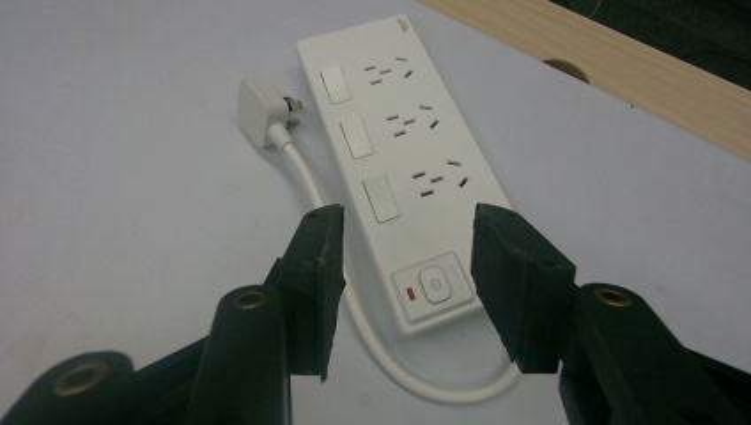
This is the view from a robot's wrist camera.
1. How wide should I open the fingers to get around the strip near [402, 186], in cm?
8.4
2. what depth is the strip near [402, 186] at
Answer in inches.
8.9
